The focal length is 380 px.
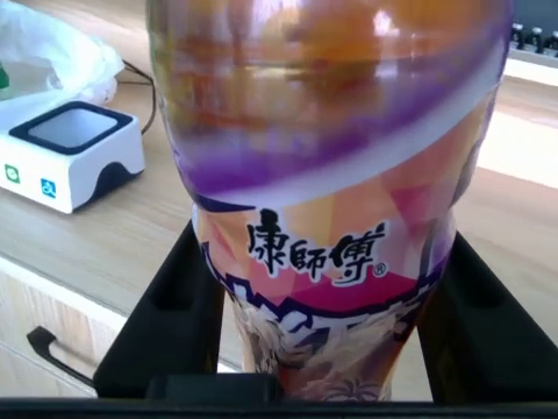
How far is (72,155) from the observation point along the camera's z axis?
34.8cm

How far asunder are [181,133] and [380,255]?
42 mm

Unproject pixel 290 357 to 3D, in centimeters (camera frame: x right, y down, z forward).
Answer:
(0.3, 3.3, 8.4)

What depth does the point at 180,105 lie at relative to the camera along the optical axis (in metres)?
0.064

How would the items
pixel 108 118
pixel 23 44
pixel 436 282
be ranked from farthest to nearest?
pixel 23 44 > pixel 108 118 > pixel 436 282

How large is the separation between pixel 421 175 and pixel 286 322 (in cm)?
3.9

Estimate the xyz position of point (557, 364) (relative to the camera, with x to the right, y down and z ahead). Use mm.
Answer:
(50, 28, 66)

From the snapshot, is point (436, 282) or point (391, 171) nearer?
point (391, 171)

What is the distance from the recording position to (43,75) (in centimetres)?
62.5

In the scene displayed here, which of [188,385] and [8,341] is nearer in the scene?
[188,385]

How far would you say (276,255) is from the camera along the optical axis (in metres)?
0.069

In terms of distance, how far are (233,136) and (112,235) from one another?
33.5 cm

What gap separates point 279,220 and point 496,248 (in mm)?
446

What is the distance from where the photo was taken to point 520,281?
389 millimetres

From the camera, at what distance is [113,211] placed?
15.34 inches

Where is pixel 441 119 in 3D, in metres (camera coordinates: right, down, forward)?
(0.025, -0.014, 0.058)

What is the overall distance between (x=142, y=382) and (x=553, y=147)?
2.186 ft

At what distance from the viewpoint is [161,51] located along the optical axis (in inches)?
2.50

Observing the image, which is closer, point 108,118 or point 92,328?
point 92,328

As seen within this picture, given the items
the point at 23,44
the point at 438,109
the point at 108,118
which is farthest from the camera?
the point at 23,44

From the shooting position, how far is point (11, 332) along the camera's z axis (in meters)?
0.405

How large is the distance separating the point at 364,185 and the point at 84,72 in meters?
0.661

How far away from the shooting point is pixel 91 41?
0.621 m
